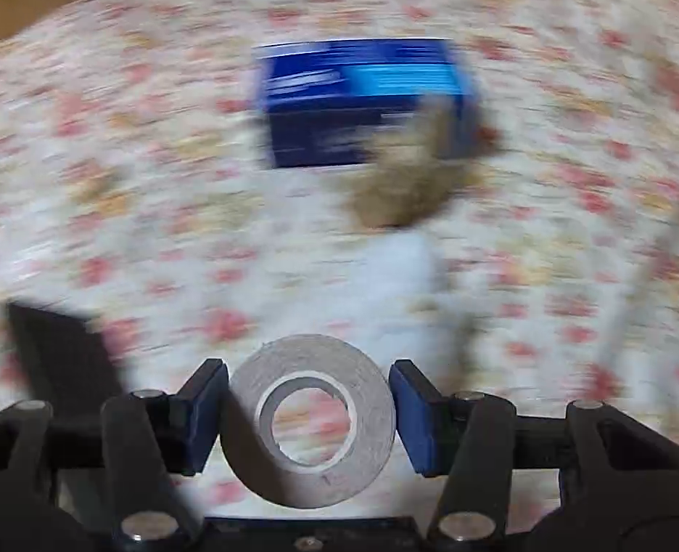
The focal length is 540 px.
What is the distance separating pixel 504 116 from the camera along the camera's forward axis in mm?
414

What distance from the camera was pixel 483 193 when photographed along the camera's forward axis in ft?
1.171

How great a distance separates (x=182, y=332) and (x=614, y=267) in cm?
26.5

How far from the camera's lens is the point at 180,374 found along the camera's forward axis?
278 mm

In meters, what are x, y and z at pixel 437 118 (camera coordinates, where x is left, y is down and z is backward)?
(-0.063, -0.099, -0.330)

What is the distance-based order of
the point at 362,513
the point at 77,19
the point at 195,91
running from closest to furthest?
the point at 362,513
the point at 195,91
the point at 77,19

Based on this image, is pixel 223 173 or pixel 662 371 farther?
pixel 223 173

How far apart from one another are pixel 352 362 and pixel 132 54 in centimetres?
45.3

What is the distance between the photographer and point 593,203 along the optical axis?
348 millimetres

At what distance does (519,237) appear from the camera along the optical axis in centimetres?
33.0

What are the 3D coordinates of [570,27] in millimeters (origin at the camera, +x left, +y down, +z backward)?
(-252, -260, -499)

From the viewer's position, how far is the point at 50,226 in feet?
1.125

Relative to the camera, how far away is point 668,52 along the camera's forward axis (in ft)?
1.520

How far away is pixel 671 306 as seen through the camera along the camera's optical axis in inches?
11.54

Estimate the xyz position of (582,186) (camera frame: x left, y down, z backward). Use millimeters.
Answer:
(-177, -62, -361)

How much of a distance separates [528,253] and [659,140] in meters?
0.213

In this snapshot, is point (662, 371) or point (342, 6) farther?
point (342, 6)

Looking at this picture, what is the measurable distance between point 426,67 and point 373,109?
5.5 centimetres

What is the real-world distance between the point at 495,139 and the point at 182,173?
23.8cm

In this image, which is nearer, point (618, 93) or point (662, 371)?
point (662, 371)

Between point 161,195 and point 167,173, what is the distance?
0.076ft

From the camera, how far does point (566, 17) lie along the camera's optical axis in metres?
0.500

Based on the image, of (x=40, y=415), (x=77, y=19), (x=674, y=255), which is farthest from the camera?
(x=77, y=19)
